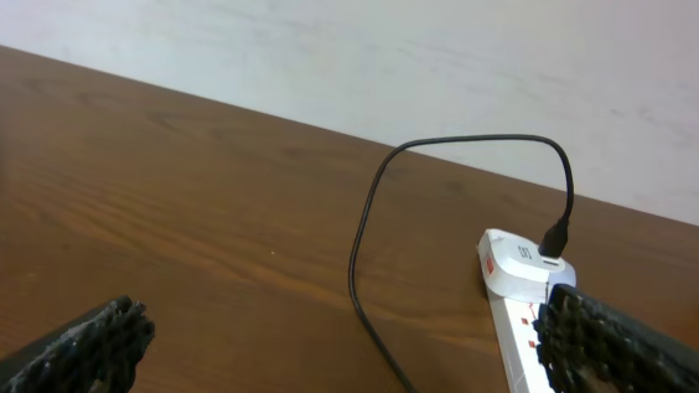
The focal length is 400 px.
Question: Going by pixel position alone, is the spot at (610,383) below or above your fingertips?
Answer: In the picture, the spot at (610,383) is below the fingertips.

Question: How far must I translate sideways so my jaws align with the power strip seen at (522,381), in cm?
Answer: 13 cm to the right, more or less.

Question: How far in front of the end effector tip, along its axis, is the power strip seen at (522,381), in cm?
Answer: Approx. 12 cm.

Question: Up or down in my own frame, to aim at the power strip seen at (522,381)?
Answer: Go down to aim at the power strip seen at (522,381).

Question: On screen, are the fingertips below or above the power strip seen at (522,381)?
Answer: The fingertips appear above the power strip seen at (522,381) in the image.

